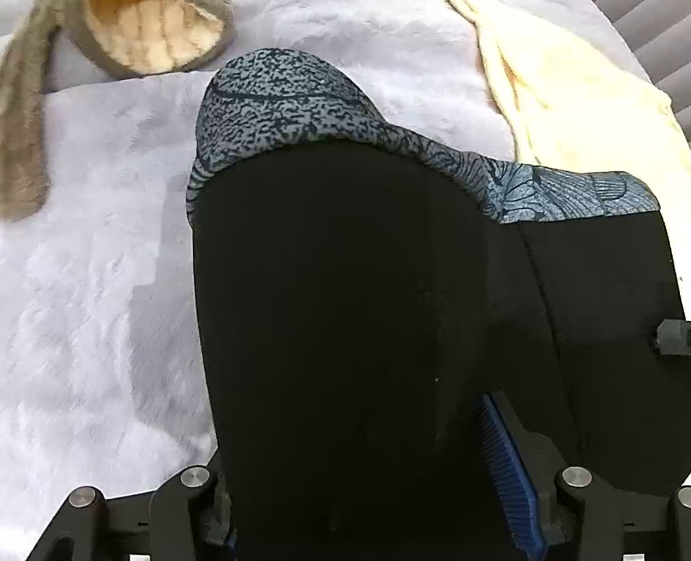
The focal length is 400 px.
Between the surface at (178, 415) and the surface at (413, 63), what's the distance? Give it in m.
0.318 m.
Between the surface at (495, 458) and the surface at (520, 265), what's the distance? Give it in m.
0.100 m.
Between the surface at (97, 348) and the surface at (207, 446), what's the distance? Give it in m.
0.072 m.
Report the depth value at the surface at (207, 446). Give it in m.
0.174 m.
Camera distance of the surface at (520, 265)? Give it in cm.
16.6 cm.
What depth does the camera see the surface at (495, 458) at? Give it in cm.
9.0 cm.
